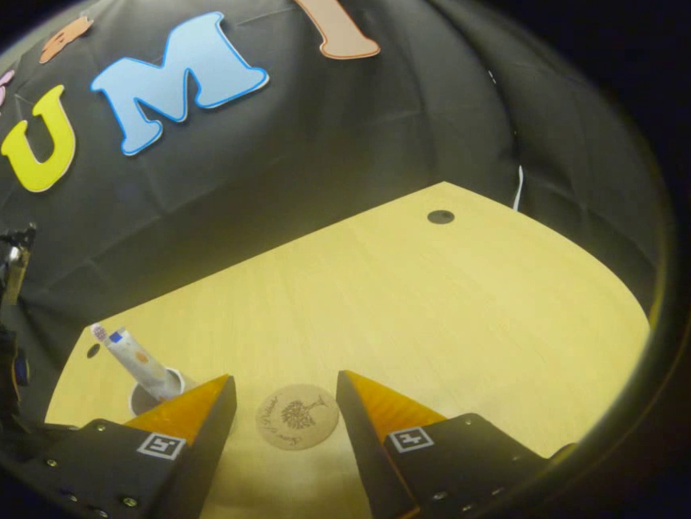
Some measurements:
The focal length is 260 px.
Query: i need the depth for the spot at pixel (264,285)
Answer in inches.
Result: approx. 17.0 in
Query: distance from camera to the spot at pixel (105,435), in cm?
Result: approx. 4.0 cm
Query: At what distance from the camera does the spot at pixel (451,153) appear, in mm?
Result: approx. 559 mm
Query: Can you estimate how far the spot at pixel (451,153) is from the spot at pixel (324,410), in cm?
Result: approx. 63.2 cm
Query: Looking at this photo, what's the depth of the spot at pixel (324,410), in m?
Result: approx. 0.212 m
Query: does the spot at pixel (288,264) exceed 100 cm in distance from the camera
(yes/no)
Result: no
